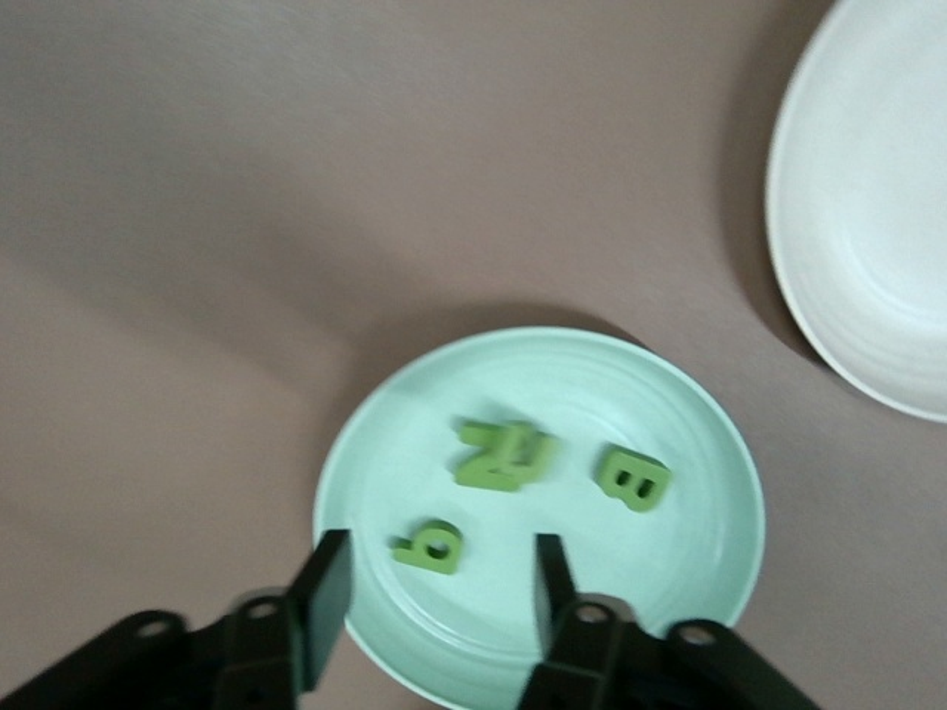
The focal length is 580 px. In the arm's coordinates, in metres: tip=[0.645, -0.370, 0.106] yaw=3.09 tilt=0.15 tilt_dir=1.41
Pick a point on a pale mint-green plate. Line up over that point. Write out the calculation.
Pale mint-green plate: at (452, 635)
Going straight down, the gripper lands at: (459, 445)
Gap right in the picture ≈ -0.006 m
Gap up in the picture ≈ -0.099 m
Picture right, in the arm's axes = (cos(yaw), sin(yaw)) = (cos(3.09), sin(3.09)) = (-0.999, 0.052)
Picture up, in the arm's axes = (-sin(yaw), cos(yaw)) = (-0.052, -0.999)
Move = gap right · picture right + gap up · picture up = -0.006 · (-0.999, 0.052) + (-0.099) · (-0.052, -0.999) = (0.011, 0.099) m
New position = tip + move = (0.645, -0.370) + (0.011, 0.099) = (0.656, -0.271) m
Distance to move = √(0.011² + 0.099²) = 0.100 m
Lined up to begin with (within 0.02 m)? 0.100 ≥ 0.02, so no
